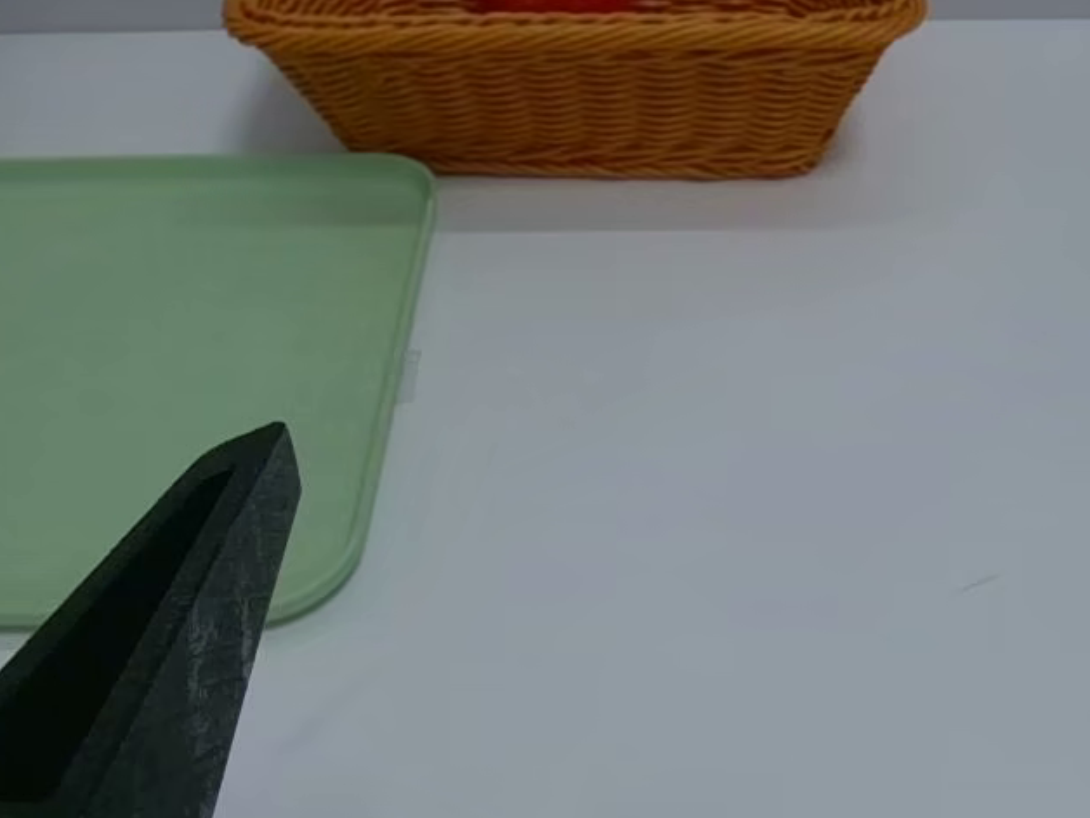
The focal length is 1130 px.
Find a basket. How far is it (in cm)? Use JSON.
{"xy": [681, 89], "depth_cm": 47.2}
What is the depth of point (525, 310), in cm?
45.5
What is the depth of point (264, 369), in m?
0.430
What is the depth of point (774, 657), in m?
0.342
